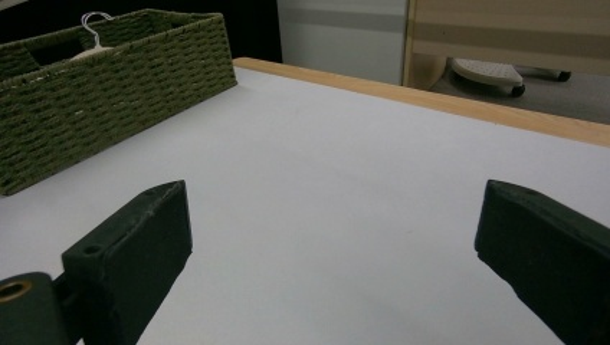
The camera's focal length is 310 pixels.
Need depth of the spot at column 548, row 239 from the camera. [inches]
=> 2.8 inches.
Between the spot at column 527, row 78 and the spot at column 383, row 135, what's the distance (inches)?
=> 73.1 inches.
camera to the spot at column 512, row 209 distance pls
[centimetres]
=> 8.0 centimetres.
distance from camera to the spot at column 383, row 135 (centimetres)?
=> 39.3 centimetres.
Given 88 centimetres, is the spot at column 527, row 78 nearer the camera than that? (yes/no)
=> No.
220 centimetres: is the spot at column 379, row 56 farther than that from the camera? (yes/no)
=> No.
